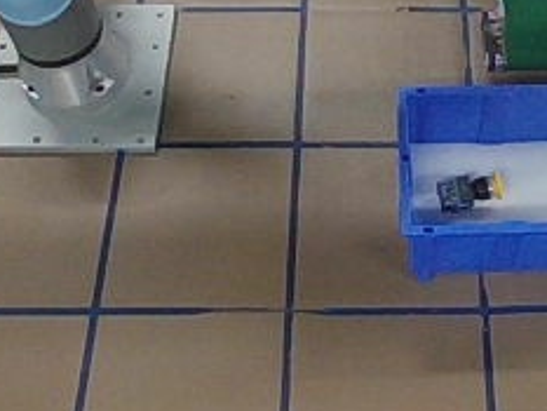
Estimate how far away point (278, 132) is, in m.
1.188
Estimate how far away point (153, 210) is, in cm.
113.3
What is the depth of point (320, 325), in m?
1.054
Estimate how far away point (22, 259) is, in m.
1.094
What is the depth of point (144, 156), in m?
1.176
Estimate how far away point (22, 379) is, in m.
1.023
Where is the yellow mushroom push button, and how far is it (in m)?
(456, 193), 1.081 m
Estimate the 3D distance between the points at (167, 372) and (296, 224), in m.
0.242
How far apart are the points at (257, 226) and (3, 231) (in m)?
0.327
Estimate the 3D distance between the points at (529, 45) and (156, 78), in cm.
52.2
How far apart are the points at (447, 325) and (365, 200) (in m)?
0.201
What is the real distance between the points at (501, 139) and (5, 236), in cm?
65.4
